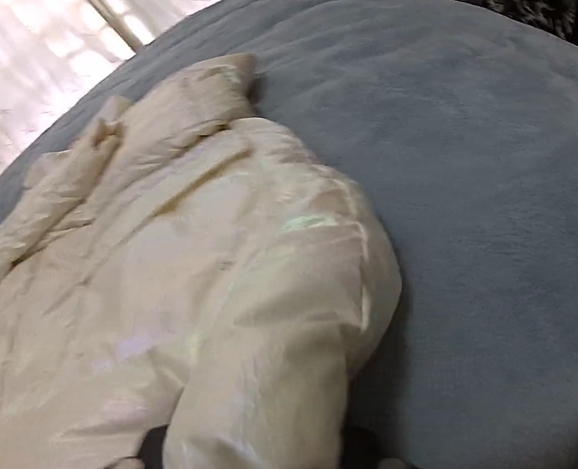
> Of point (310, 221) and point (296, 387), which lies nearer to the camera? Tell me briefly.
Between point (310, 221) and point (296, 387), the one more in the foreground is point (296, 387).
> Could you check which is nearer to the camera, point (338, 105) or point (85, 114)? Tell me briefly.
Between point (338, 105) and point (85, 114), the one that comes first in depth is point (338, 105).
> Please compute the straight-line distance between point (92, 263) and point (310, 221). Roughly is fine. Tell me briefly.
A straight line from point (92, 263) to point (310, 221) would be 21 centimetres long.
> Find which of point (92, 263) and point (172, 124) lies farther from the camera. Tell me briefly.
Given point (92, 263) and point (172, 124), the farther one from the lens is point (172, 124).
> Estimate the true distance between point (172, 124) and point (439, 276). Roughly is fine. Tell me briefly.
The distance of point (172, 124) from point (439, 276) is about 27 centimetres.
